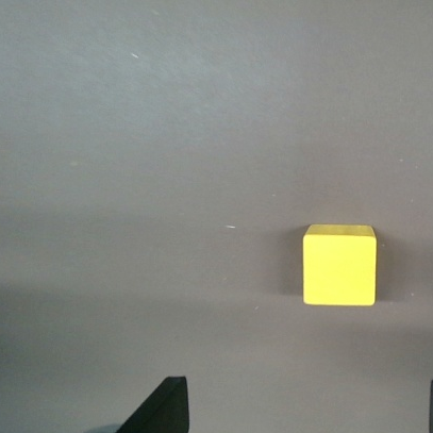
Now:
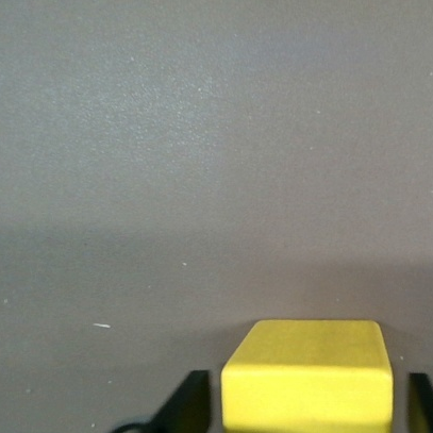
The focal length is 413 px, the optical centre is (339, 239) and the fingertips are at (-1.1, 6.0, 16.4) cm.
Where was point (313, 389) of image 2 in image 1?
[343, 244]
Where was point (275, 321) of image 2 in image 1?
[319, 224]
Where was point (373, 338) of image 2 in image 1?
[369, 230]
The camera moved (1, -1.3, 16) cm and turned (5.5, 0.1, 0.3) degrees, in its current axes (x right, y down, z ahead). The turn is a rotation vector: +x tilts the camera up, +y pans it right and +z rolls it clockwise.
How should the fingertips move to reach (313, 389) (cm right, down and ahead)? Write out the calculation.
Same point in image 1: (343, 244)
Lens distortion: small
Without the rotation = (343, 244) rotated by (-5.5, -0.1, -0.3) degrees = (342, 284)
Shift in y = 284 - 389 = -105 px
Pixels from centre = 284 - 239 = 45 px
Depth = (focal length * move down - pixels from centre * move ahead) / shift = (413 * (-1.3) - 45 * 16) / (-105) = (-536.9 - 720) / (-105) = -1256.9 / (-105) = 12.0 cm
Right of the camera = (x - centre x) * depth / focal length = (313 - 339) * 12.0 / 413 = -0.8 cm
Down from the camera = (y - centre y) * depth / focal length = (389 - 239) * 12.0 / 413 = 4.4 cm
Offset = (right, down, depth) - fingertips = (-0.8, 4.4, 12.0) - (-1.1, 6.0, 16.4) = (0.3, -1.6, -4.4) cm
Between the fingers? no
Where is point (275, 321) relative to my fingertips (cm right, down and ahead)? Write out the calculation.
Same point in image 1: (319, 224)
Lens distortion: small
Without the rotation = (319, 224) rotated by (-5.5, -0.1, -0.3) degrees = (318, 264)
Shift in y = 264 - 321 = -57 px
Pixels from centre = 264 - 239 = 25 px
Depth = (focal length * move down - pixels from centre * move ahead) / shift = (413 * (-1.3) - 25 * 16) / (-57) = (-536.9 - 400) / (-57) = -936.9 / (-57) = 16.4 cm
Right of the camera = (x - centre x) * depth / focal length = (275 - 339) * 16.4 / 413 = -2.5 cm
Down from the camera = (y - centre y) * depth / focal length = (321 - 239) * 16.4 / 413 = 3.3 cm
Offset = (right, down, depth) - fingertips = (-2.5, 3.3, 16.4) - (-1.1, 6.0, 16.4) = (-1.4, -2.7, 0.0) cm
Between the fingers? no
